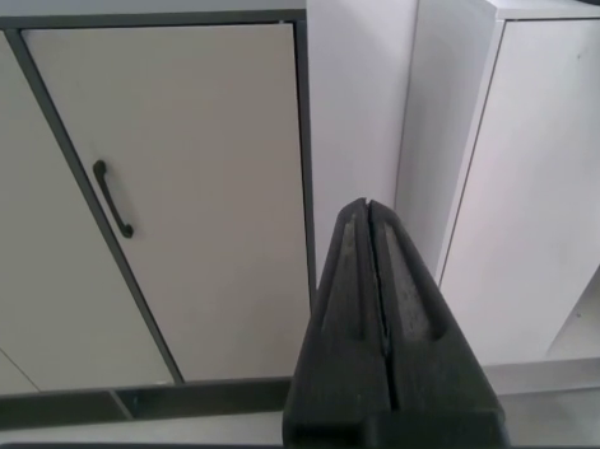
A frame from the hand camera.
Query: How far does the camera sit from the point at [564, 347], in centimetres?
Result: 73.0
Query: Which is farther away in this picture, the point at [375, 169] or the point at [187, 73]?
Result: point at [375, 169]
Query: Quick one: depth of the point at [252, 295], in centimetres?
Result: 61.1
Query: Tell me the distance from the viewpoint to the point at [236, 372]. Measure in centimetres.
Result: 73.9
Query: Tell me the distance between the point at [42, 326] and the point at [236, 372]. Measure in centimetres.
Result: 30.9
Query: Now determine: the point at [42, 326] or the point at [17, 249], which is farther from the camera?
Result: point at [42, 326]
